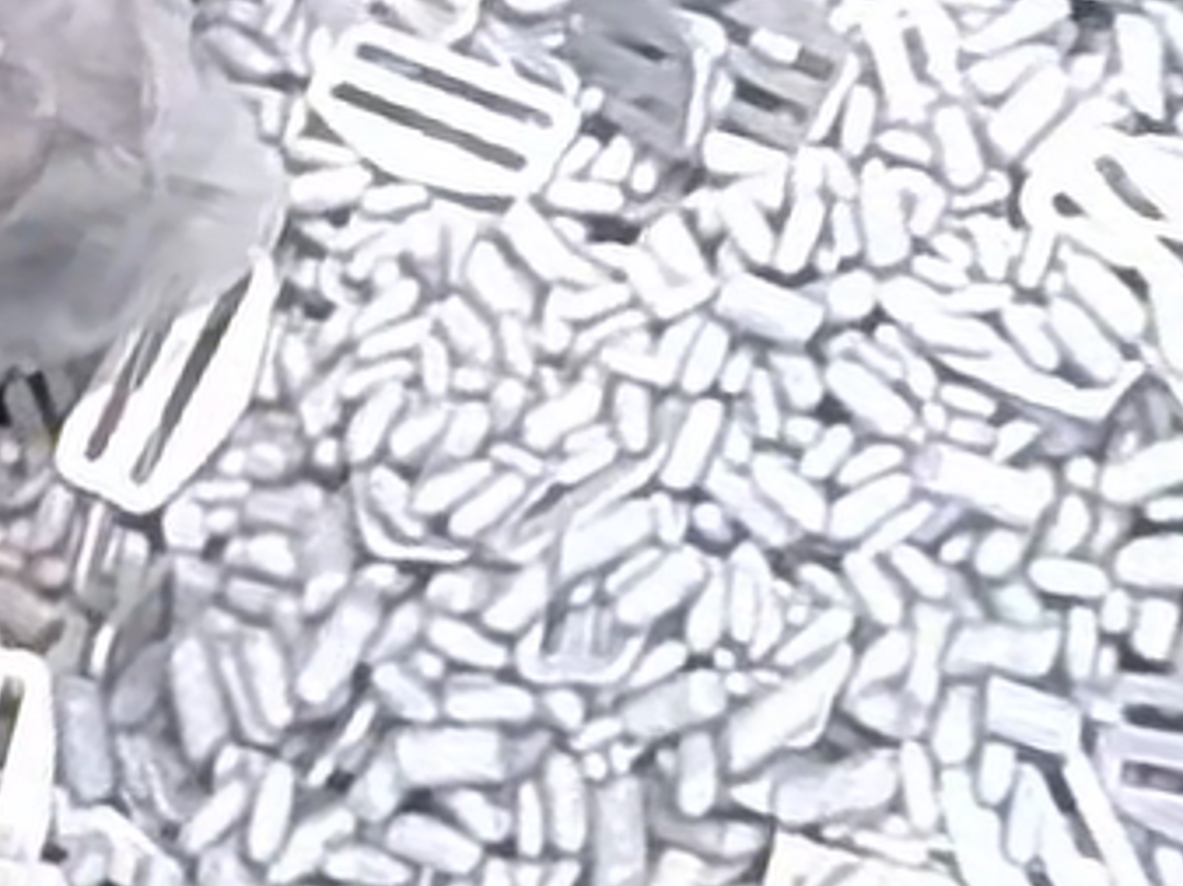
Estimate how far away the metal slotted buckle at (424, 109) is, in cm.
48.6
